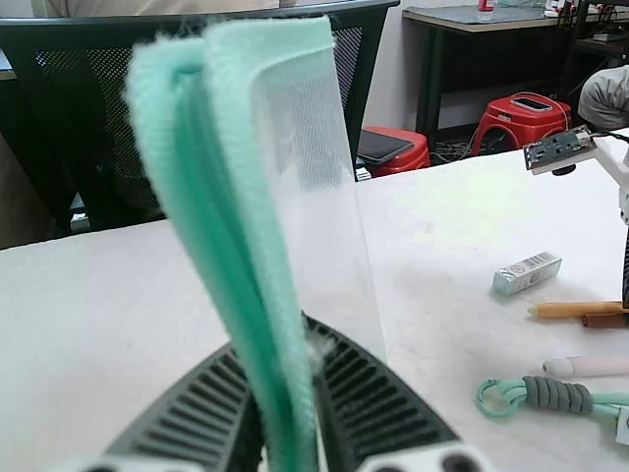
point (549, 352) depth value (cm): 30.6
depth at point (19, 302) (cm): 38.5
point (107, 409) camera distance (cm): 28.3
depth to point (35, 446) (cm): 26.5
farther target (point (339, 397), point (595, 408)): point (595, 408)
